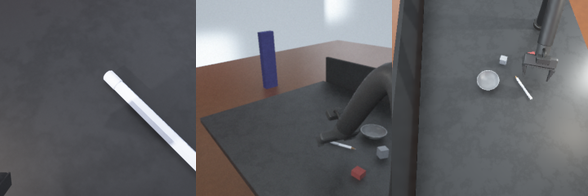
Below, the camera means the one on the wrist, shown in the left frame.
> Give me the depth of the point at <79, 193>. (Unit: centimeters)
14.6 centimeters
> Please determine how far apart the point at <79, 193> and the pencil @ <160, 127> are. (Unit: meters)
0.072 meters
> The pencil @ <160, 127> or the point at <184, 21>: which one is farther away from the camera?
The point at <184, 21>
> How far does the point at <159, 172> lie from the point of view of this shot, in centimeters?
14.9 centimeters
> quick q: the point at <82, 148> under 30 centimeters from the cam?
Yes
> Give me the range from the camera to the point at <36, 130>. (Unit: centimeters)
16.6 centimeters
